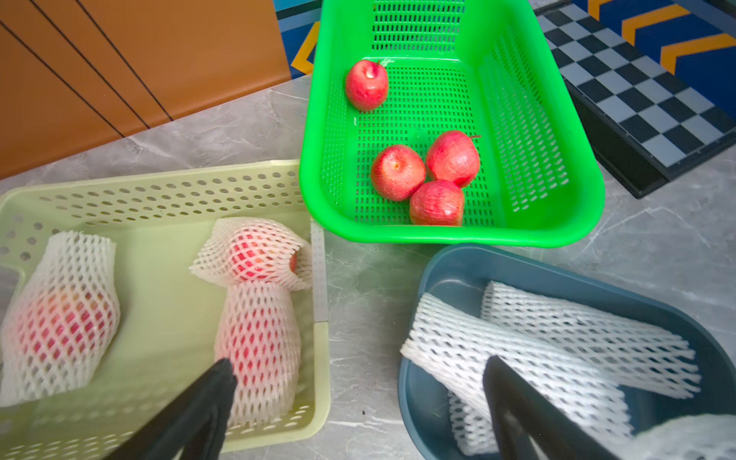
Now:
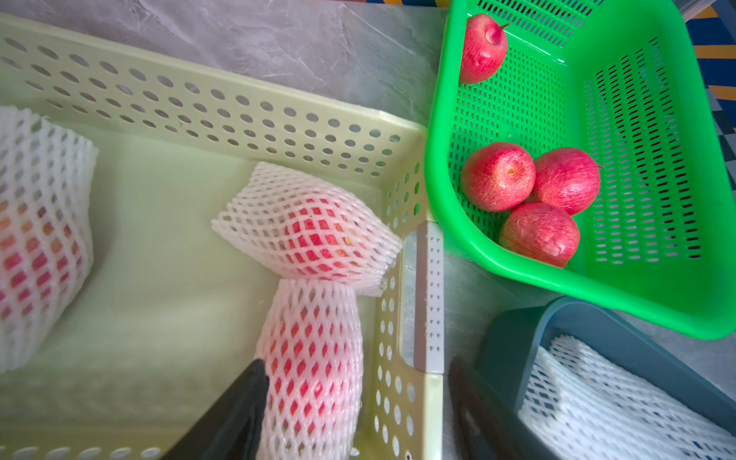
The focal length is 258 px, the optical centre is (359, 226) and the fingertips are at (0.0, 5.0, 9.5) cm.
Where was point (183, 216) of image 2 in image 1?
[174, 270]
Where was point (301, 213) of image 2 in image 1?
[232, 242]
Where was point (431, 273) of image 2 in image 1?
[314, 255]
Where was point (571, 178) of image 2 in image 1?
[448, 154]
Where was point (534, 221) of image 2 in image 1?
[421, 197]
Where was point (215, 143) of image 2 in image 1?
[187, 216]
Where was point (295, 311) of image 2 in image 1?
[232, 307]
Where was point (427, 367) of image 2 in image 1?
[314, 319]
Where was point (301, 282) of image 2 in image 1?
[234, 287]
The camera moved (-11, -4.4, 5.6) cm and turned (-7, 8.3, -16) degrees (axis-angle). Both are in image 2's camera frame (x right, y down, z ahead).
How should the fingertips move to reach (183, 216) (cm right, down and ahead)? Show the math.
Match in image 1: (174, 270)
Lens distortion: small
With the camera's turn undone = (174, 270) rotated by (7, -8.3, 16) degrees = (110, 177)
Shift in x = 110 - 183 = -73 px
Pixels from centre = 110 - 359 = -249 px
Depth = (focal length * move right - pixels from centre * move ahead) / shift = (258 * (-11) - (-249) * 5.6) / (-73) = (-2838 - (-1394.4)) / (-73) = -1443.6 / (-73) = 19.8 cm
Right of the camera = (x - centre x) * depth / focal length = (183 - 359) * 19.8 / 258 = -13.5 cm
Down from the camera = (y - centre y) * depth / focal length = (216 - 226) * 19.8 / 258 = -0.8 cm
Offset = (right, down, depth) - fingertips = (-13.5, -0.8, 19.8) - (0.0, 5.0, 9.5) = (-13.5, -5.8, 10.3) cm
Between the fingers? no
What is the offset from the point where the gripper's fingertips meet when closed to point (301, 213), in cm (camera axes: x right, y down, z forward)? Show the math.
Match in image 1: (232, 242)
Lens distortion: small
With the camera's turn undone = (232, 242) rotated by (7, -8.3, 16) degrees = (186, 166)
Shift in x = 186 - 301 = -115 px
Pixels from centre = 186 - 359 = -173 px
Depth = (focal length * move right - pixels from centre * move ahead) / shift = (258 * (-11) - (-173) * 5.6) / (-115) = (-2838 - (-968.8)) / (-115) = -1869.2 / (-115) = 16.3 cm
Right of the camera = (x - centre x) * depth / focal length = (301 - 359) * 16.3 / 258 = -3.7 cm
Down from the camera = (y - centre y) * depth / focal length = (213 - 226) * 16.3 / 258 = -0.8 cm
Offset = (right, down, depth) - fingertips = (-3.7, -0.8, 16.3) - (0.0, 5.0, 9.5) = (-3.7, -5.8, 6.8) cm
Between the fingers? no
